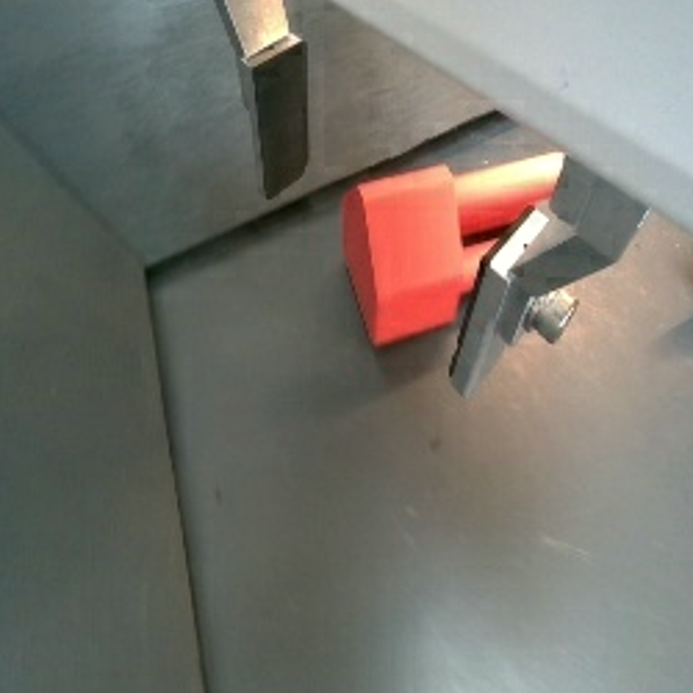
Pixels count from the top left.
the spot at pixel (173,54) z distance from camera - 22.4 cm.
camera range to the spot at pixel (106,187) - 22.4 cm.
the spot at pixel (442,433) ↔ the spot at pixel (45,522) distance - 14.7 cm.
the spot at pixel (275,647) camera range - 15.5 cm.
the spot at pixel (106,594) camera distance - 13.6 cm.
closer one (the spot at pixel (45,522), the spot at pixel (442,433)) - The spot at pixel (45,522).
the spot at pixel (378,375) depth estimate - 20.2 cm.
